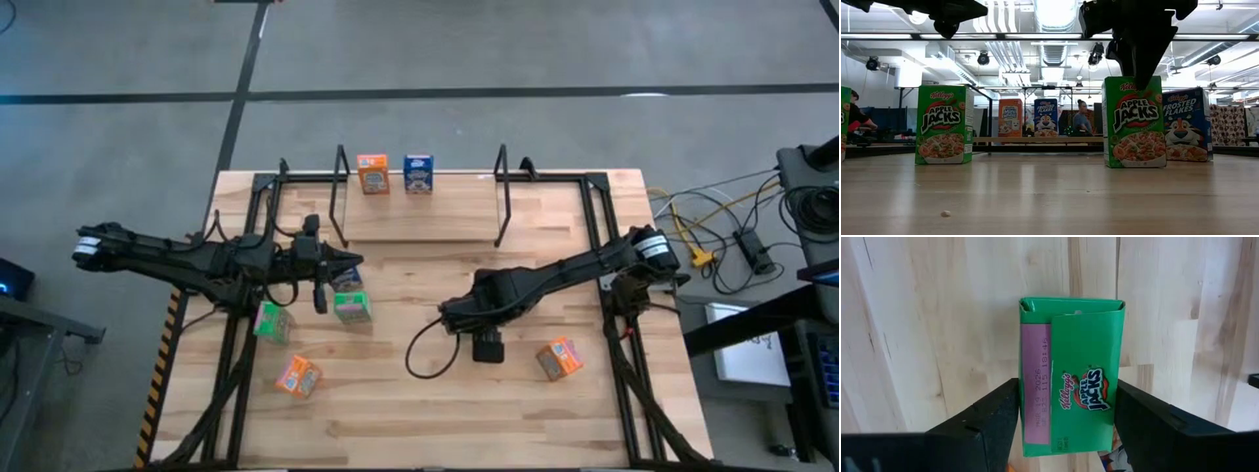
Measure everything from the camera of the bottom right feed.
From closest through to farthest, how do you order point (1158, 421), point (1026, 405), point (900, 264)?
point (1158, 421), point (1026, 405), point (900, 264)

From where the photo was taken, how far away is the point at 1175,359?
0.22 meters

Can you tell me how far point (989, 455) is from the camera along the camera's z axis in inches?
2.60

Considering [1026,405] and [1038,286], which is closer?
[1026,405]

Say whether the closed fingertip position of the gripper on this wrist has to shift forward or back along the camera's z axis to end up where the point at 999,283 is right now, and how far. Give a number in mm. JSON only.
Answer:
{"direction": "forward", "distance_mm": 81}

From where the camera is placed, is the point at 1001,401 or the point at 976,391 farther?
the point at 976,391

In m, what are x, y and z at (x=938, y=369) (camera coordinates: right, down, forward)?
(-0.107, 0.016, 0.205)

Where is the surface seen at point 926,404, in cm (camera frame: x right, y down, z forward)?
(-12.3, 5.1, 21.3)

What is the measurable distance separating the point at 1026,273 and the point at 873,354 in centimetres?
16.1

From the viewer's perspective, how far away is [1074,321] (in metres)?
0.08

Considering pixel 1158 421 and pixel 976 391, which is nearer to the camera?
pixel 1158 421

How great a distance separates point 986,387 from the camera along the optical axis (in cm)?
21.3

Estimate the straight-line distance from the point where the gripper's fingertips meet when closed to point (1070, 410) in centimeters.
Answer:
1.8

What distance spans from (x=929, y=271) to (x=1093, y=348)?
16.9 cm

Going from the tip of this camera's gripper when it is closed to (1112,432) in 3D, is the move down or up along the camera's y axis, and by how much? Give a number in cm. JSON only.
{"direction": "down", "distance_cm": 1.8}

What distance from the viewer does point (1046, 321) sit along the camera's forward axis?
83 mm

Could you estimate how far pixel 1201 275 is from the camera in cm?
20.4

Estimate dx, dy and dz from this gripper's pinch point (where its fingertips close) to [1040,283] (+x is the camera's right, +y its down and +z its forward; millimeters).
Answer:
(-20, -81, 84)

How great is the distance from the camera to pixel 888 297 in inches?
7.27

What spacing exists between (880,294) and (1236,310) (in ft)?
1.11

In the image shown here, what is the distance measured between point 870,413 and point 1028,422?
0.681 ft

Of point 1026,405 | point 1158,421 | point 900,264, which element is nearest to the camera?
point 1158,421

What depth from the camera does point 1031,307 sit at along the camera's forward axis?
0.08 meters

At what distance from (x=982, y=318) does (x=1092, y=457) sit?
0.20 m

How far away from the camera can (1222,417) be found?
249 mm

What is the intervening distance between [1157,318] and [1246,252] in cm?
10.2

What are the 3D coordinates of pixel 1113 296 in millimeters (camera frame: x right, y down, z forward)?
(60, -54, 202)
